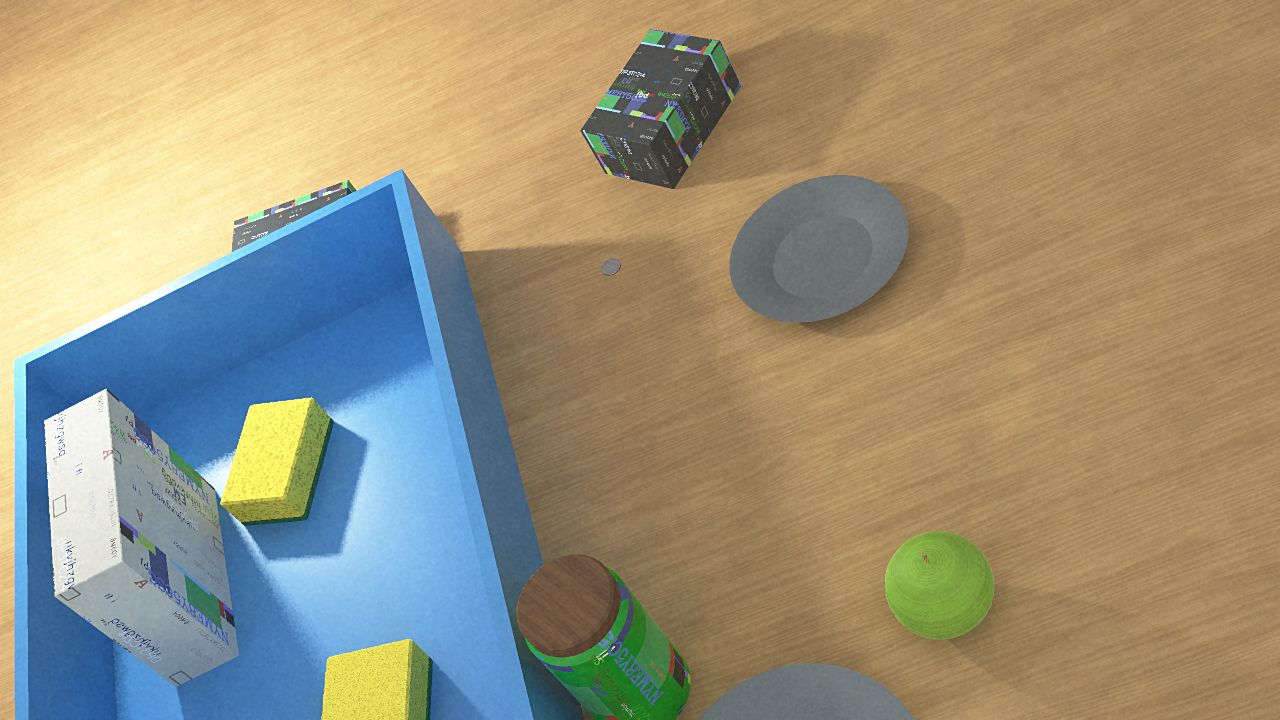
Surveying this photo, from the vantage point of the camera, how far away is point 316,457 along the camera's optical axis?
1484 mm

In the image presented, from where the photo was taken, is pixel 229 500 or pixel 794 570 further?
pixel 229 500

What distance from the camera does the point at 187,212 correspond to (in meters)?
1.781

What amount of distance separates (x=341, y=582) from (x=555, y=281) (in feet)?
1.073

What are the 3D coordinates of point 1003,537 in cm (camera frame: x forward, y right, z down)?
(120.7, 25.8, 12.6)

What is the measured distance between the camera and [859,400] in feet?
4.338

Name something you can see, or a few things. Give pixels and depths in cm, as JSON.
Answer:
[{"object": "box", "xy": [137, 540], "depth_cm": 132.2}, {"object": "plate", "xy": [819, 248], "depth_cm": 142.2}]

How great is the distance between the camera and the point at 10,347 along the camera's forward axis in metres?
1.760

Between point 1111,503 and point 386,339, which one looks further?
point 386,339

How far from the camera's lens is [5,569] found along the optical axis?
1.571 meters

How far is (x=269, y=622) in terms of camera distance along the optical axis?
1.411 m

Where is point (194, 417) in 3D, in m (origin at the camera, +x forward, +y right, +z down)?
(1.590, -0.416, 0.054)

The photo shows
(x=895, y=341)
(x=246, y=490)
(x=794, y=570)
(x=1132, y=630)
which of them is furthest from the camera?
(x=246, y=490)

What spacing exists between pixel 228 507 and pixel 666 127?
0.503 m

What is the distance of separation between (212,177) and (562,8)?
1.353 ft

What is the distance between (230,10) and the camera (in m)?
1.973

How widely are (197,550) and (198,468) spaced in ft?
0.469

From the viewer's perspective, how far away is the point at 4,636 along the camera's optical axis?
1521mm
